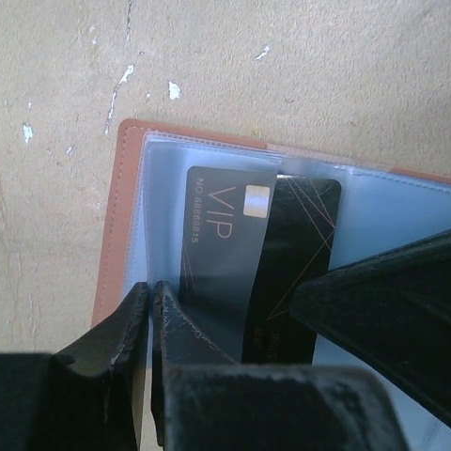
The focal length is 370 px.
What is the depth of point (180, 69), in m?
0.146
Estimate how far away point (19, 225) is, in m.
0.175
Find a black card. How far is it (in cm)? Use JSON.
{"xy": [227, 201], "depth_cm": 13.4}
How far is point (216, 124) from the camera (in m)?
0.145
